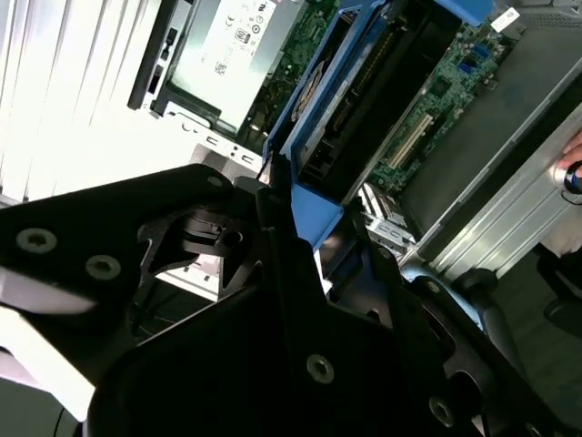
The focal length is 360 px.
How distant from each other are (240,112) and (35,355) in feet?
1.01

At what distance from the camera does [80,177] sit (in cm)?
55.5

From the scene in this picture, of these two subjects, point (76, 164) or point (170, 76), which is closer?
point (170, 76)

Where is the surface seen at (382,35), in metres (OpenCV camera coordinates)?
(0.031, -0.060, 0.119)

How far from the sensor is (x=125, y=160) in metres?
0.54

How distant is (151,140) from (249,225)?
0.47m

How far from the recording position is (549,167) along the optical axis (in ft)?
1.76

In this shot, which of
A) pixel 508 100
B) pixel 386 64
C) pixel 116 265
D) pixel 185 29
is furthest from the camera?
pixel 508 100

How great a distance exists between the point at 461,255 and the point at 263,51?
48.6 centimetres

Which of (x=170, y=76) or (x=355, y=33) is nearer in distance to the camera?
(x=355, y=33)

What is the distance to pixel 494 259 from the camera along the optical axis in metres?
0.62

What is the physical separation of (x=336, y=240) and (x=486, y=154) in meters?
0.31

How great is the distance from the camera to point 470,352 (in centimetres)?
10.0

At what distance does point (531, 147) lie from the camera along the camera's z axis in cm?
34.2

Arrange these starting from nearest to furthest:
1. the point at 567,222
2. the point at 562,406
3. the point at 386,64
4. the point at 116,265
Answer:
the point at 116,265 < the point at 386,64 < the point at 567,222 < the point at 562,406

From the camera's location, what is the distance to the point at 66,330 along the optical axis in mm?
64

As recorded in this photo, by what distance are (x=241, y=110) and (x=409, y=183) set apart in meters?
0.29

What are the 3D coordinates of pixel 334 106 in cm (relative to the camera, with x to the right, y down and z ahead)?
(1.6, -4.1, 13.2)

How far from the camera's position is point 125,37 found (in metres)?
0.46

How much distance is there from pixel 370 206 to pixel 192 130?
21.7 cm

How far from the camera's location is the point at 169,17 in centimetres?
29.5

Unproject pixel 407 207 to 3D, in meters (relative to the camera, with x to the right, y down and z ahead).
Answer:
(0.161, -0.013, 0.489)

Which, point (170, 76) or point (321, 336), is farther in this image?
point (170, 76)
